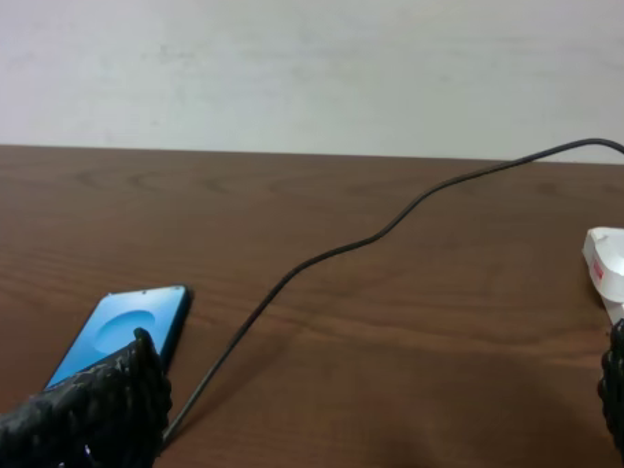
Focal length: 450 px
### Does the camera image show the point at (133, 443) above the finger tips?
No.

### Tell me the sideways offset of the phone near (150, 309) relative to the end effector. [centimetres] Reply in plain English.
For the fingers to line up with the phone near (150, 309), the hand should shift 18.4 cm left.

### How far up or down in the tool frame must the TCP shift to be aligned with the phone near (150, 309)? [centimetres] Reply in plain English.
The TCP, moving up or down in gripper coordinates to center on the phone near (150, 309), needs to go 14.4 cm down.

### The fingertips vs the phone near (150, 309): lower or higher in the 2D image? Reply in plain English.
The fingertips are lower in the 2D image.

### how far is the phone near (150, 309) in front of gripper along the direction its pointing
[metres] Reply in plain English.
Only counting the approach direction, the phone near (150, 309) is forward of the fingertip plane by 0.222 m.

